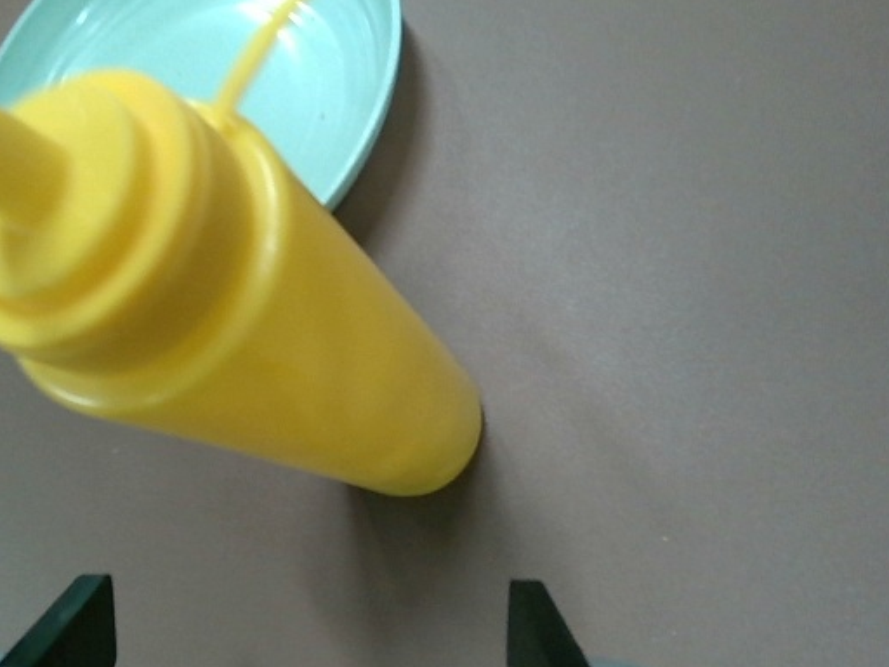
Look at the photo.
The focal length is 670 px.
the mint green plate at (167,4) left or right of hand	left
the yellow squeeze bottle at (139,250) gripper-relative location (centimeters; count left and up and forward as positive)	(+1.4, +8.1, -8.2)
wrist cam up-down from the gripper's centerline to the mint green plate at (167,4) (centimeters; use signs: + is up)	+19.9
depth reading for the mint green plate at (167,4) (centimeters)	30.3
